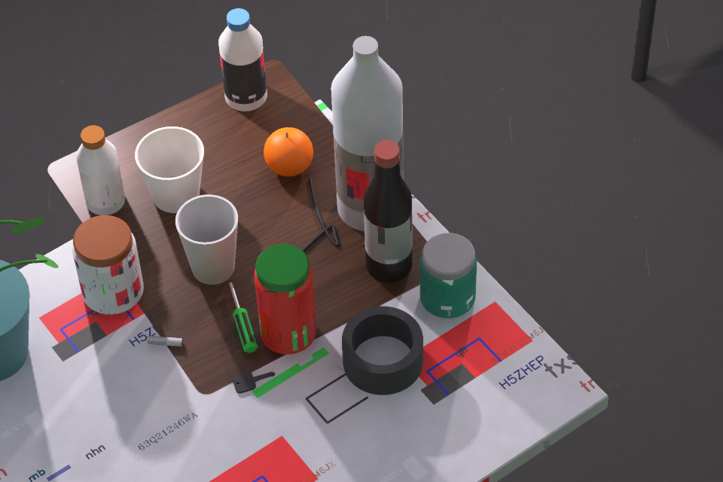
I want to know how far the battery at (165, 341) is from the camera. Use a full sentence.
Measured from the camera, the battery at (165, 341) is 8.4 feet away.
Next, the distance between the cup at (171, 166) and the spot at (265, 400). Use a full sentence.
The Euclidean distance from the cup at (171, 166) to the spot at (265, 400) measures 1.3 feet.
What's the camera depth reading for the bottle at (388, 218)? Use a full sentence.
In this image, the depth of the bottle at (388, 218) is roughly 8.2 feet.
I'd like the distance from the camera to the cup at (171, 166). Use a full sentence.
From the lens, the cup at (171, 166) is about 8.9 feet away.
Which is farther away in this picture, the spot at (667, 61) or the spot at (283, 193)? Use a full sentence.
Out of the spot at (667, 61) and the spot at (283, 193), the one further from the camera is the spot at (667, 61).
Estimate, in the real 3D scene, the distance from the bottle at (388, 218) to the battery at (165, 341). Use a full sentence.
A straight line from the bottle at (388, 218) to the battery at (165, 341) would be 1.1 feet long.
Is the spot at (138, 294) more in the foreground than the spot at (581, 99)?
yes
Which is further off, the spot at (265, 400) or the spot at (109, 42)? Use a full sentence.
Comparing the spot at (109, 42) and the spot at (265, 400), the more distant object is the spot at (109, 42).
